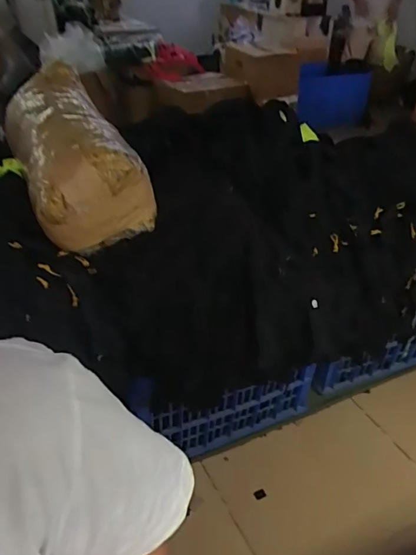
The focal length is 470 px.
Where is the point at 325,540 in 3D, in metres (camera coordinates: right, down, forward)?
(0.330, 0.737, 1.311)

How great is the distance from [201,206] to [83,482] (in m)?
1.076

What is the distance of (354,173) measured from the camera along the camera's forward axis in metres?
1.313

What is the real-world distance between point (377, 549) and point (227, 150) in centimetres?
116.7

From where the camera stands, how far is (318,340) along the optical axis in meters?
1.097

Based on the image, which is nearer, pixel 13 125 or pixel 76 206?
pixel 76 206

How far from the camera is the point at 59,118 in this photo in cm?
101.9

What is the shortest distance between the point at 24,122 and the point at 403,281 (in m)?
1.066

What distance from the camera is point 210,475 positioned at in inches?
56.46

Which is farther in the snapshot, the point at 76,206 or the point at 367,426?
the point at 367,426

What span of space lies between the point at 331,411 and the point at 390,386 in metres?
0.274

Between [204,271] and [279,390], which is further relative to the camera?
[279,390]

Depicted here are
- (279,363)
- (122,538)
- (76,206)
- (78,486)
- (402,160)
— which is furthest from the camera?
(402,160)

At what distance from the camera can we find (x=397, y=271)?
1307mm

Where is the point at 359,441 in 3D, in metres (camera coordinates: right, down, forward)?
(0.508, 0.549, 1.569)

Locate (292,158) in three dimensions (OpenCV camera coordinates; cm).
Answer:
(23.5, -32.9, 131.1)

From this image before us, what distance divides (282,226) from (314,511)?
2.754ft

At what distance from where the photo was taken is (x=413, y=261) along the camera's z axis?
1317mm

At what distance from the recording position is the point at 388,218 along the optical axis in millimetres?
1311

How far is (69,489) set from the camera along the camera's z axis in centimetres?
24.1

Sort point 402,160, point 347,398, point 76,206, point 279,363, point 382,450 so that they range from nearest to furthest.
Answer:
point 76,206
point 279,363
point 402,160
point 382,450
point 347,398

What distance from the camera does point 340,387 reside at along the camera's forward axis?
67.80 inches

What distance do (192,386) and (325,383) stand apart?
2.732ft
